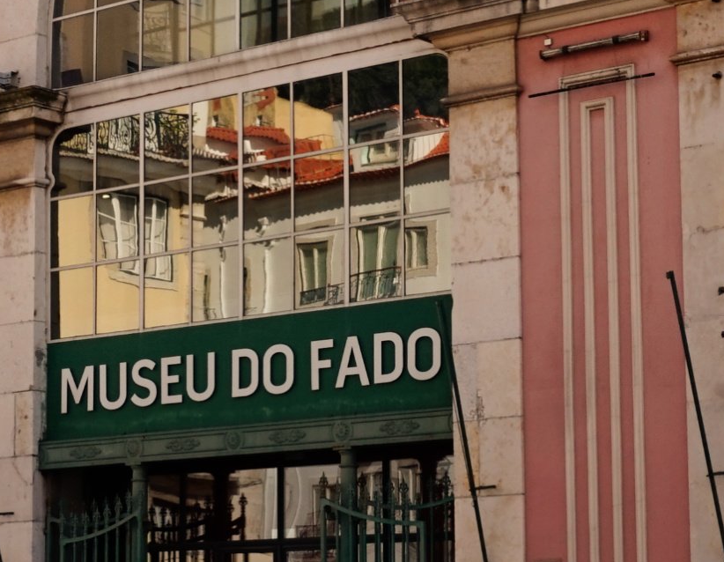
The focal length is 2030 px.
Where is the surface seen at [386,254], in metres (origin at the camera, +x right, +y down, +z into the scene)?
(0.24, -0.27, 20.55)

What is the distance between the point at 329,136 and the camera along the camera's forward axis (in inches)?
832

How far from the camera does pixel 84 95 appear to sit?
23.2 metres

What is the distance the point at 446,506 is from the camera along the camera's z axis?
20.1m

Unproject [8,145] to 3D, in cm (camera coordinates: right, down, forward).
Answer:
(-411, -157, 2341)

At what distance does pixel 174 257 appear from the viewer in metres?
22.2

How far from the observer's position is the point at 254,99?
71.6ft

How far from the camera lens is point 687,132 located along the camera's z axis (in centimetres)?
1852

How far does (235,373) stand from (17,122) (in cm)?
420

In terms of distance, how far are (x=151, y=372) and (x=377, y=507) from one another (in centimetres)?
327

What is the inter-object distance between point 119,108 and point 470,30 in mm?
4951

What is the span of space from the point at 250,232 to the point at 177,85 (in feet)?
6.68

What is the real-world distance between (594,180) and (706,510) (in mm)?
3287

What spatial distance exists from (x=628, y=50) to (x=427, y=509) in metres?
4.93

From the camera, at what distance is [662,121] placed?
18.8 meters

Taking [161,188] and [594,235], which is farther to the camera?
[161,188]

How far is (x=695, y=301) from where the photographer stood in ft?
59.9

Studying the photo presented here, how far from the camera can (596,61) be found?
19.2m

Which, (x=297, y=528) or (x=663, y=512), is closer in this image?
(x=663, y=512)

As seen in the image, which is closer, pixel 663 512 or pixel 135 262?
pixel 663 512

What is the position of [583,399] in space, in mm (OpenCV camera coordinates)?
(2038, 1094, 18821)
